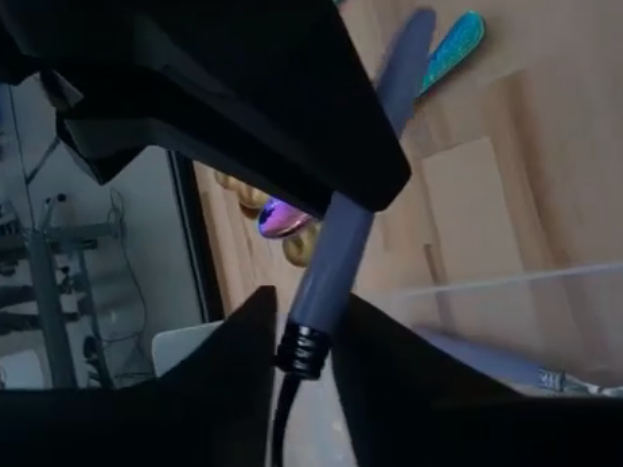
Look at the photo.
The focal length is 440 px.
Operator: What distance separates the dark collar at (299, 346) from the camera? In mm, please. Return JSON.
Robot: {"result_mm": 89}
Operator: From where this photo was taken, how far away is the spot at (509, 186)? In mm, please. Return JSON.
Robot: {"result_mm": 241}
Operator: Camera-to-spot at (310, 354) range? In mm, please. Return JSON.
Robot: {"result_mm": 89}
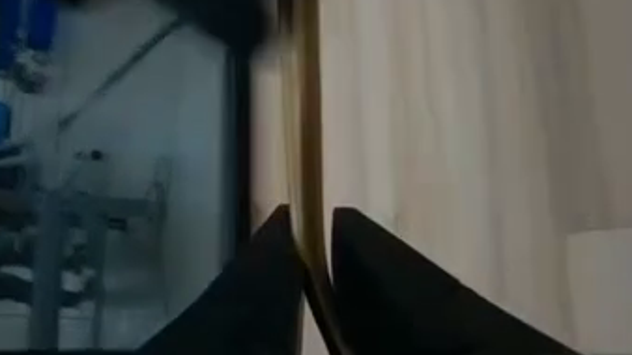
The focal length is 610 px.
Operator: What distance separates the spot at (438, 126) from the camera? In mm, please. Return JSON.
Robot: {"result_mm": 320}
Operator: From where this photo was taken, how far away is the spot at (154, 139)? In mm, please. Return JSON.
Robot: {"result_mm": 2930}
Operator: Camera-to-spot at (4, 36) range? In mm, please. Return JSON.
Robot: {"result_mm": 3749}
